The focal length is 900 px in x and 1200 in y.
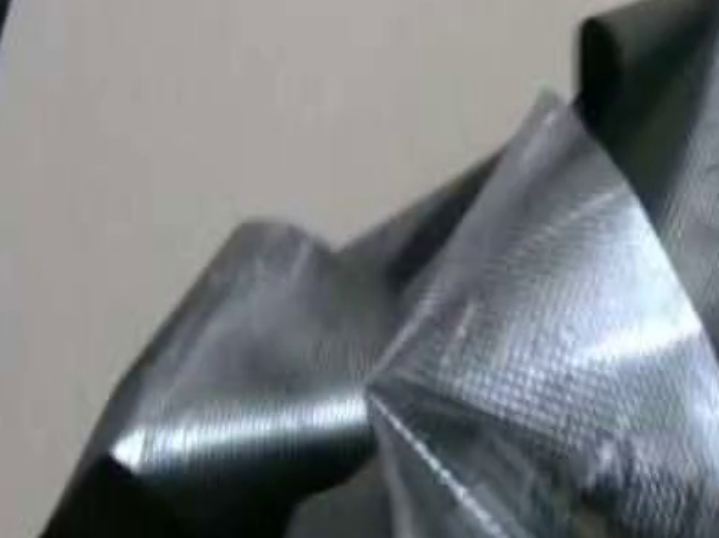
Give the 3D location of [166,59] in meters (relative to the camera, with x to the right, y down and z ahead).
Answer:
(-0.099, -0.082, 0.509)

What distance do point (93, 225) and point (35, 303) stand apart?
62mm

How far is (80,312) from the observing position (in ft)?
1.75

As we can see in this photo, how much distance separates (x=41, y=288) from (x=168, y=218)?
12.1 centimetres

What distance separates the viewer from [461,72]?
36.2 cm

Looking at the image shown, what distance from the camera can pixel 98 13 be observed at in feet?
1.85

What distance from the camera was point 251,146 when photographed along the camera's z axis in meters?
0.45

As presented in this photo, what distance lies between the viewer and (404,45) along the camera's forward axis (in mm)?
386

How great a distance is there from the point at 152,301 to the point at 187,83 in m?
0.09

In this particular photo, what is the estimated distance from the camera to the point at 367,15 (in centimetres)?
40.4

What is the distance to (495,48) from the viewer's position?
1.151ft

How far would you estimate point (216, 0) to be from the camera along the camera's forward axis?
1.590ft

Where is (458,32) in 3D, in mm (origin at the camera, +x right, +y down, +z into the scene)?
(41, -71, 366)
